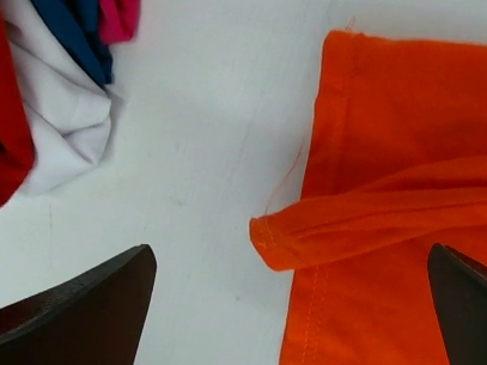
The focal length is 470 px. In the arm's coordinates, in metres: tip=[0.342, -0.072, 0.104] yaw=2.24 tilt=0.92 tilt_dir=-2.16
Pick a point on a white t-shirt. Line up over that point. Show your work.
White t-shirt: at (60, 105)
Going straight down, the gripper lands at: (340, 236)
Error right in the image ≈ -0.157 m
Error up in the image ≈ 0.068 m
Image right, in the arm's axes = (cos(yaw), sin(yaw)) = (cos(2.24), sin(2.24)) = (-0.620, 0.784)
Image up, in the arm's axes = (-sin(yaw), cos(yaw)) = (-0.784, -0.620)
Move = error right × image right + error up × image up = -0.157 × (-0.620, 0.784) + 0.068 × (-0.784, -0.620) = (0.044, -0.165) m
Goal = tip + move = (0.342, -0.072) + (0.044, -0.165) = (0.386, -0.237) m
Distance to move = √(0.044² + (-0.165)²) = 0.171 m
Lined up already (within 0.02 m)? 0.171 ≥ 0.02, so no
